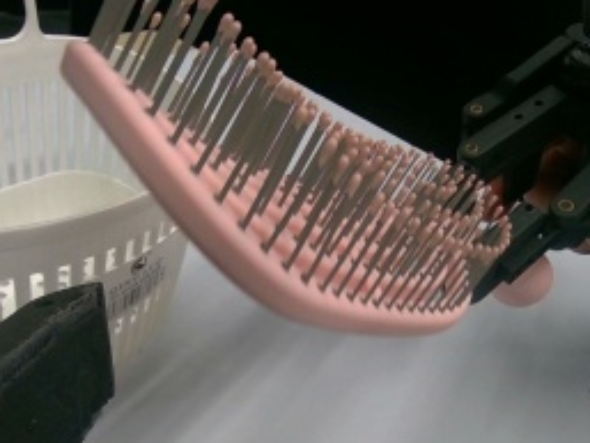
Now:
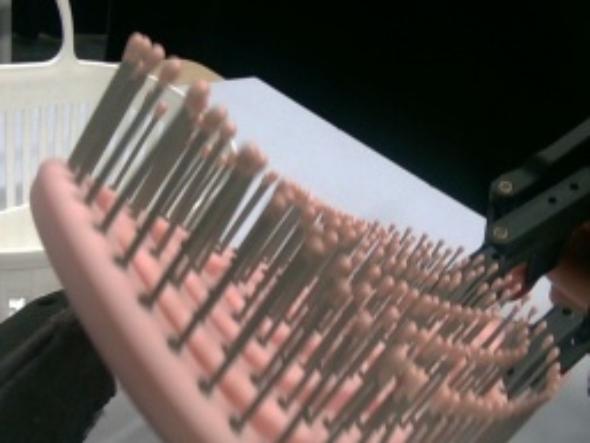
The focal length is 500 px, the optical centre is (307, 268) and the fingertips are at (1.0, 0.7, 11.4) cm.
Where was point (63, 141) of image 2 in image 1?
[36, 121]
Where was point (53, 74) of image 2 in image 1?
[20, 51]
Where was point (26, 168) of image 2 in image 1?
[1, 152]
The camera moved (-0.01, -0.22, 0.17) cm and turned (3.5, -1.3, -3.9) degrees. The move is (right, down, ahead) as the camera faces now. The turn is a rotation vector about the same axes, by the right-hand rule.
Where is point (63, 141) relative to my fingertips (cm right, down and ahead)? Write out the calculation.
Same point in image 1: (36, 121)
Lens distortion: small
Without the rotation = (36, 121) rotated by (-3.5, 1.3, 3.9) degrees = (64, 138)
Disparity in y = 138 − 141 = -3 px, too small to triangulate
Depth ≈ 24.7 cm
Right of the camera ≈ -12.2 cm
Down from the camera ≈ -6.4 cm
Offset = (right, down, depth) − fingertips = (-12.2, -6.4, 24.7) − (1.0, 0.7, 11.4) = (-13.2, -7.1, 13.3) cm
Between the fingers? no
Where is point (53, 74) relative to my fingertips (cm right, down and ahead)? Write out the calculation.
Same point in image 1: (20, 51)
Lens distortion: small
Without the rotation = (20, 51) rotated by (-3.5, 1.3, 3.9) degrees = (56, 71)
Disparity in x = 56 − 53 = 3 px, too small to triangulate
Depth ≈ 22.3 cm
Right of the camera ≈ -11.4 cm
Down from the camera ≈ -8.8 cm
Offset = (right, down, depth) − fingertips = (-11.4, -8.8, 22.3) − (1.0, 0.7, 11.4) = (-12.4, -9.5, 10.9) cm
Between the fingers? no
